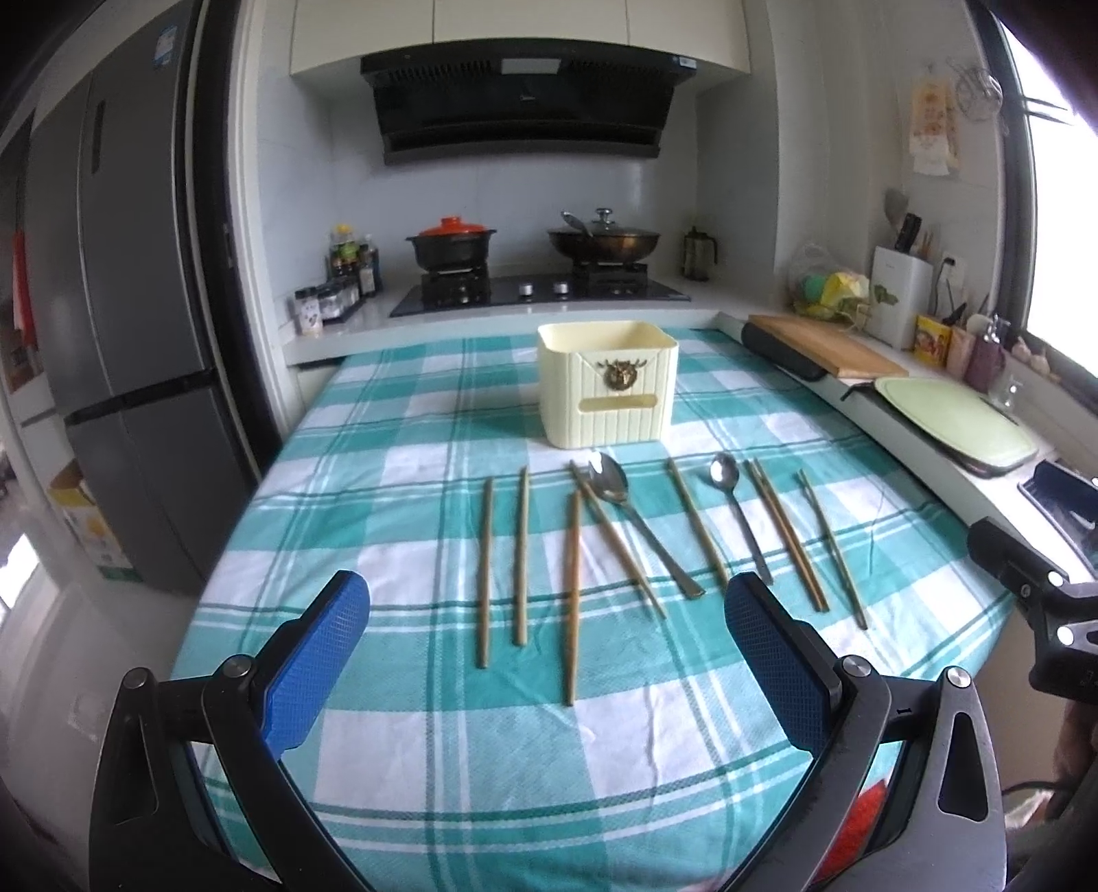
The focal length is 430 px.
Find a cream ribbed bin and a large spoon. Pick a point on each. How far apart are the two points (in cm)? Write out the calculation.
Cream ribbed bin: pixel (608, 376), depth ≈ 47.4 cm
Large spoon: pixel (608, 475), depth ≈ 44.6 cm
Difference across the image ≈ 11.1 cm
Depth difference = 47.4 - 44.6 = 2.8 cm
Straight-line distance = √(difference across the image² + depth difference²) = √(11.1² + 2.8²) = 11.4 cm
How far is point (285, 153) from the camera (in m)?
0.703
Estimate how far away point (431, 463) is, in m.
0.501
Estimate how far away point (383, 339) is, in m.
0.855
